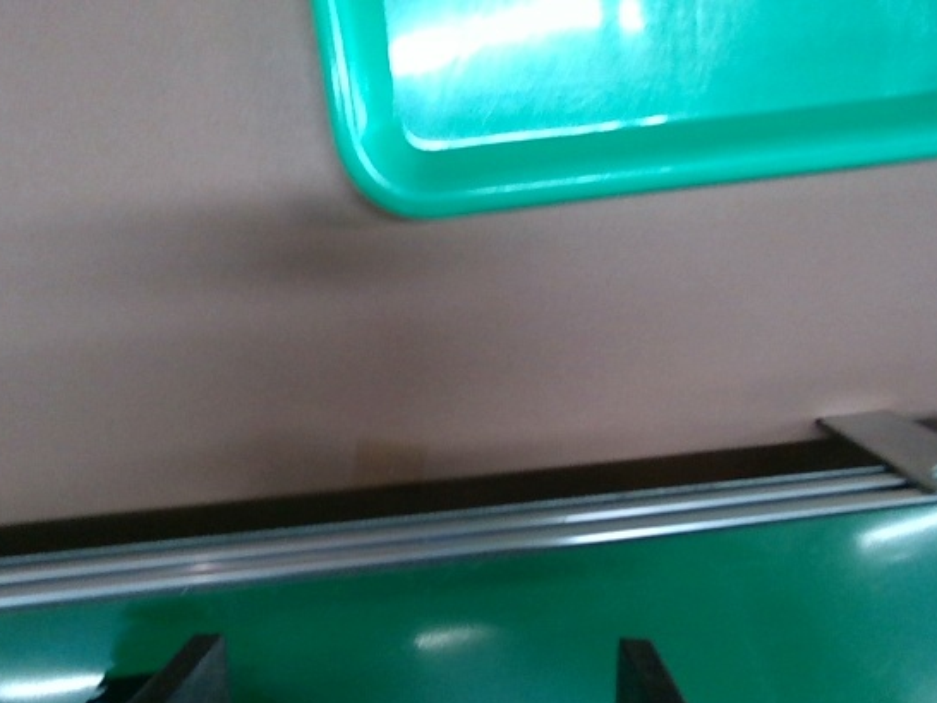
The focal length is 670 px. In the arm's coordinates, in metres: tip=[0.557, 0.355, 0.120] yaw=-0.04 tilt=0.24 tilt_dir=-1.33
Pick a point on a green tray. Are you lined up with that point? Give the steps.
Green tray: at (474, 103)
Spot straight below the gripper: (424, 455)
Offset right in the image ≈ 0.022 m
Offset up in the image ≈ 0.136 m
Image right, in the arm's axes = (cos(yaw), sin(yaw)) = (cos(-0.04), sin(-0.04)) = (0.999, -0.040)
Image up, in the arm's axes = (-sin(yaw), cos(yaw)) = (0.040, 0.999)
Move = offset right × image right + offset up × image up = 0.022 × (0.999, -0.040) + 0.136 × (0.040, 0.999) = (0.027, 0.135) m
New position = tip + move = (0.557, 0.355) + (0.027, 0.135) = (0.584, 0.490) m
Length of the move = √(0.027² + 0.135²) = 0.138 m
Lined up (within 0.02 m)? 0.138 ≥ 0.02, so no
